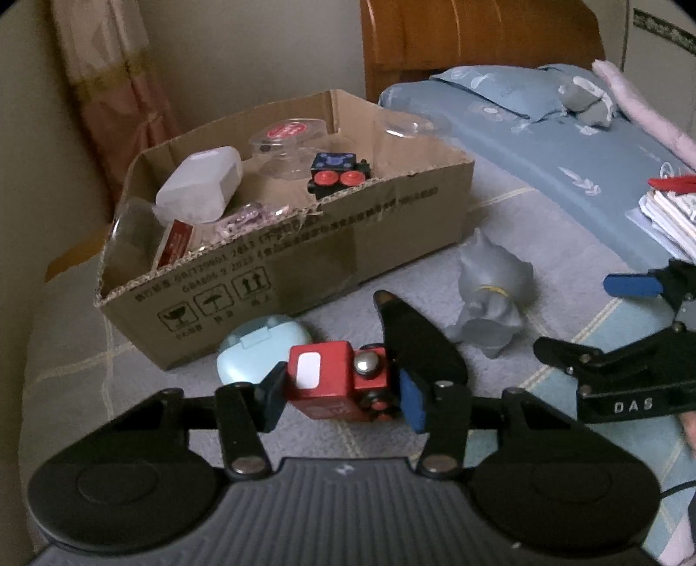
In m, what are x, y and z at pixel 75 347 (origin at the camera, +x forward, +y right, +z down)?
(0.208, -0.236, 0.048)

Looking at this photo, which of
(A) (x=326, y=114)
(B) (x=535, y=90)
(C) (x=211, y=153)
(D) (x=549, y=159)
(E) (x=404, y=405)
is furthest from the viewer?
(B) (x=535, y=90)

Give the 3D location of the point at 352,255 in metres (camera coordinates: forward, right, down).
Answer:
(0.201, 0.004, -0.023)

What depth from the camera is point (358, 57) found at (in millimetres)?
984

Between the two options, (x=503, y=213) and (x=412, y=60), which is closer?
(x=503, y=213)

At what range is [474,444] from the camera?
0.153 meters

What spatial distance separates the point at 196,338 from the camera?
0.614 feet

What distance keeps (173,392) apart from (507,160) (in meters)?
0.732

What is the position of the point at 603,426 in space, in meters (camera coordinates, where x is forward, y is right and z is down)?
(0.144, 0.162, 0.084)

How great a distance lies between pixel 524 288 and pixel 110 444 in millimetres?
213

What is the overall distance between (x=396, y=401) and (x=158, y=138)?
841mm

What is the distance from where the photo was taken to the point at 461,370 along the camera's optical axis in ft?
0.543

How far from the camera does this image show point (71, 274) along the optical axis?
0.886ft

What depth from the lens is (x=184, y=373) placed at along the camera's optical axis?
0.633 feet

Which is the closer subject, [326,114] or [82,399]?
[82,399]

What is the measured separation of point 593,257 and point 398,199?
0.670ft

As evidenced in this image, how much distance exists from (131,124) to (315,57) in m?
0.687

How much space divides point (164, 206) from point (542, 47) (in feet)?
5.614

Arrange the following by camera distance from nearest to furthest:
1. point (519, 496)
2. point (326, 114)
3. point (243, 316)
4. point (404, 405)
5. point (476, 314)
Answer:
point (519, 496), point (404, 405), point (476, 314), point (243, 316), point (326, 114)

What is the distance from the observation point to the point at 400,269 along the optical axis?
0.238 m

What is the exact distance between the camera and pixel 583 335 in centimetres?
18.7

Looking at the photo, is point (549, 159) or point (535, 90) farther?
point (535, 90)

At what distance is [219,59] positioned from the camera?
31.69 inches
